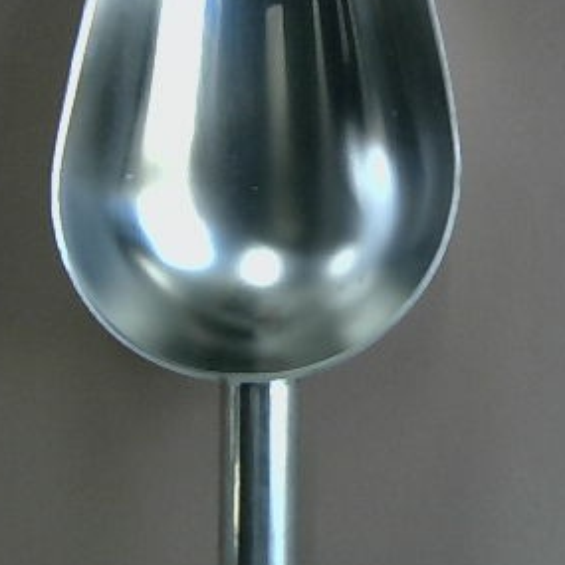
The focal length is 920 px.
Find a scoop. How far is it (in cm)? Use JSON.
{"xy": [258, 147], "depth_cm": 22.9}
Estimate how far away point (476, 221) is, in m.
0.25
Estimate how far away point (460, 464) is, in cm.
25.3
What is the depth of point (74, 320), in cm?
26.3
